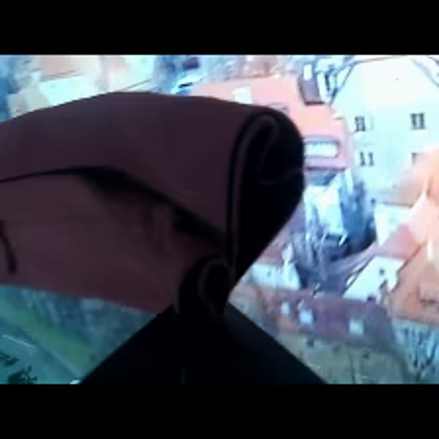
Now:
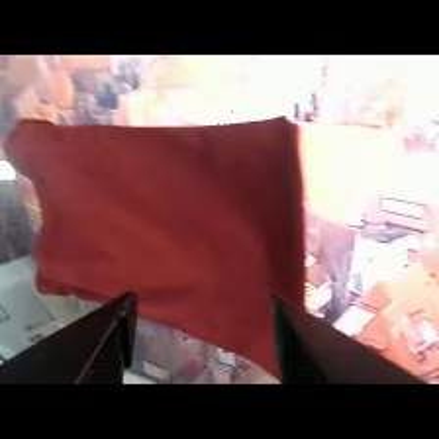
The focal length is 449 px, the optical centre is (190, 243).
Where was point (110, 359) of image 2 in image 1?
on the gripper
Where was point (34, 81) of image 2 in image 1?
out of view
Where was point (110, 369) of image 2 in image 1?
on the gripper
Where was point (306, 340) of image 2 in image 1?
on the gripper
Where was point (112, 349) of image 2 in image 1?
on the gripper
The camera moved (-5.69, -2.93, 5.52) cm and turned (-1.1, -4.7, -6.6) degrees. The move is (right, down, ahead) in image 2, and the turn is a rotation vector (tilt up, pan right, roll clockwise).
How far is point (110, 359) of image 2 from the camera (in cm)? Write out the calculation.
Match in image 1: it moves with the camera, so can't triangulate
Depth by eye ≈ 13.6 cm
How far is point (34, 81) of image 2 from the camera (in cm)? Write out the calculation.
Match in image 1: out of view, so can't triangulate
Depth by eye ≈ 44.7 cm
